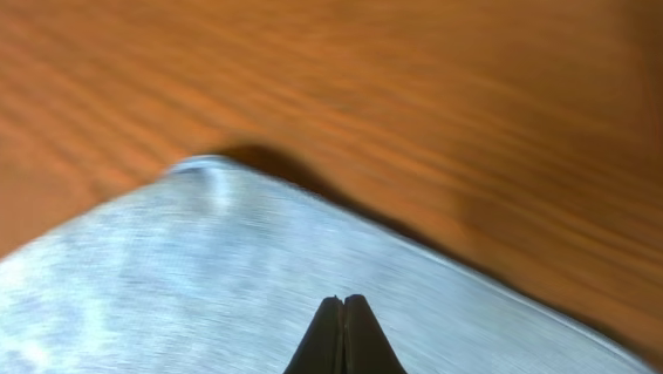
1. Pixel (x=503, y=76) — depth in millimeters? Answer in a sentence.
The camera is 159 millimeters from pixel (x=503, y=76).
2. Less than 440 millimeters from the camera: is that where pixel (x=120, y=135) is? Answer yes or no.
yes
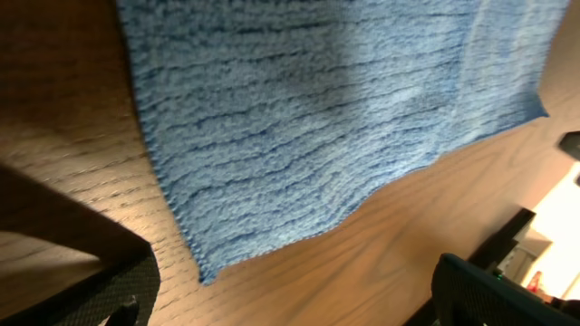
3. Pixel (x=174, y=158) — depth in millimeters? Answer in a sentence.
The camera is 86 millimeters from pixel (x=174, y=158).
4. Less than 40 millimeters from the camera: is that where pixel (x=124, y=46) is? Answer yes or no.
no
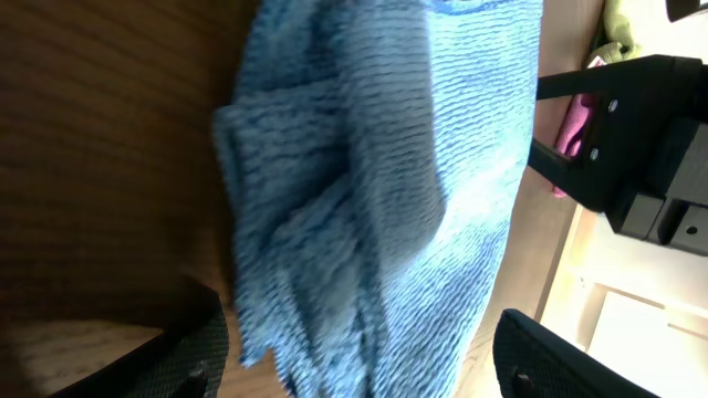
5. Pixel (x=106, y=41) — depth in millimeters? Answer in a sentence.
The camera is 64 millimeters from pixel (x=106, y=41).
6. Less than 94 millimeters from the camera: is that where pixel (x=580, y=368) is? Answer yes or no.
yes
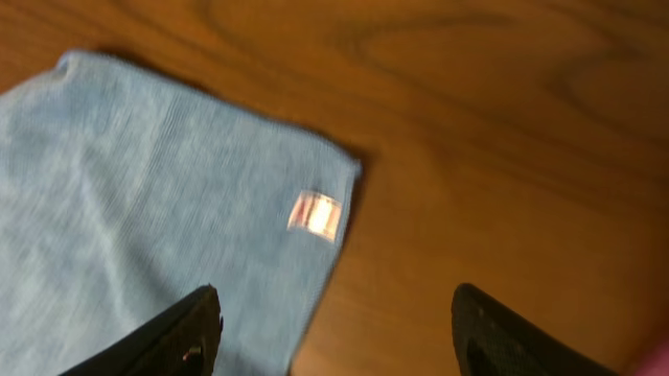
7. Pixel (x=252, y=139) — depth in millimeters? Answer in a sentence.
The camera is 228 millimeters from pixel (x=252, y=139).
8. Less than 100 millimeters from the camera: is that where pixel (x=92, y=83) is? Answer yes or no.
no
